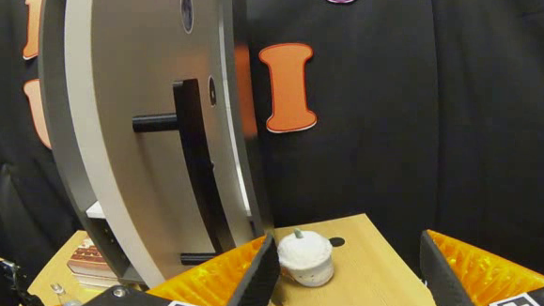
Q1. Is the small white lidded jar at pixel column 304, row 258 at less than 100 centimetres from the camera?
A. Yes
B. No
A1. A

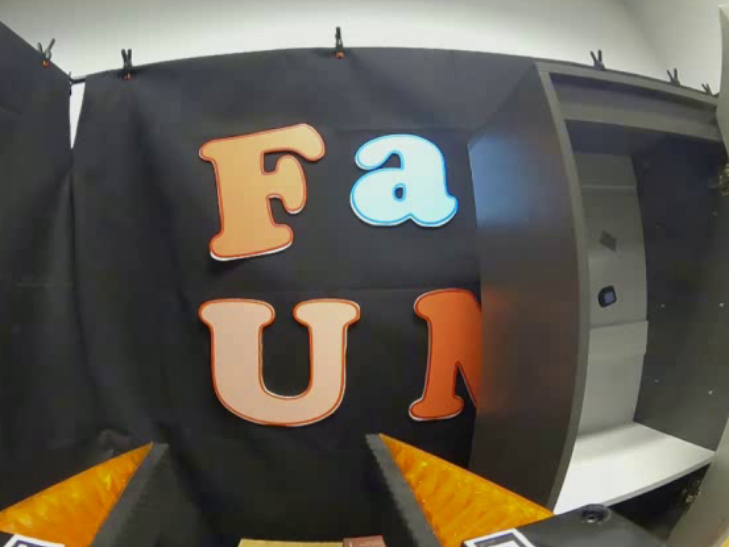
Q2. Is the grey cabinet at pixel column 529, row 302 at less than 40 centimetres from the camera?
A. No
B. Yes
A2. A

